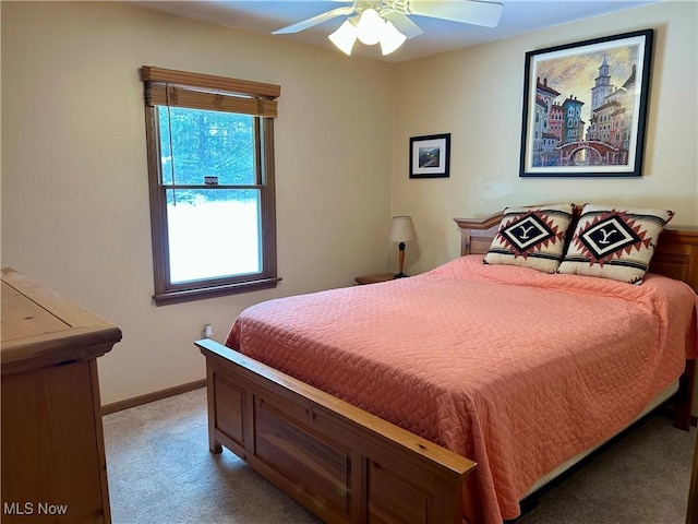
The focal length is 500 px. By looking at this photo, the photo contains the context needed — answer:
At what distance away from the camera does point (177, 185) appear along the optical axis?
3188 mm

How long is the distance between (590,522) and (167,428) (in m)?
2.20

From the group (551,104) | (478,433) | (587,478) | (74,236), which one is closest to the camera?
(478,433)

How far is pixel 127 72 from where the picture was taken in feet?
9.59

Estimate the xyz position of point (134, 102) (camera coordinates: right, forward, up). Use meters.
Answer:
(-1.28, 2.96, 0.95)

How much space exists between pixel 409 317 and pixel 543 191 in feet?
5.70

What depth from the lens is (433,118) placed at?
4066 mm

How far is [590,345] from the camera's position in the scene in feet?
6.53

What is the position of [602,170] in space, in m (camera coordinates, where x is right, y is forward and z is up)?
(1.61, 3.14, 0.58)

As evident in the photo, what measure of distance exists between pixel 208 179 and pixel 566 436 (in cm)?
259

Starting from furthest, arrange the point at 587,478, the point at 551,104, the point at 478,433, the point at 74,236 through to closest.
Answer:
1. the point at 551,104
2. the point at 74,236
3. the point at 587,478
4. the point at 478,433

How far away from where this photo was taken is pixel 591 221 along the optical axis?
290 cm

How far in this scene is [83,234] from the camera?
286 centimetres

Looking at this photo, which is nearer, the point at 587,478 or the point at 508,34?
the point at 587,478

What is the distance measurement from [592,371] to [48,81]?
3.02 meters

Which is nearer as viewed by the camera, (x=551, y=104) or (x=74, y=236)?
(x=74, y=236)

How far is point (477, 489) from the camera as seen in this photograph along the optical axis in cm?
151

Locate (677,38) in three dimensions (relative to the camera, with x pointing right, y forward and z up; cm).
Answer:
(186, 281, 126)

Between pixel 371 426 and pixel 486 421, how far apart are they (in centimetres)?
38

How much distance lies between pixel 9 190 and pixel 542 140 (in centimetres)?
325

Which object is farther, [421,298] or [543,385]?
[421,298]

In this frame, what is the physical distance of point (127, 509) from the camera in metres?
2.14

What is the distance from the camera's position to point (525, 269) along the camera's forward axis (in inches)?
120
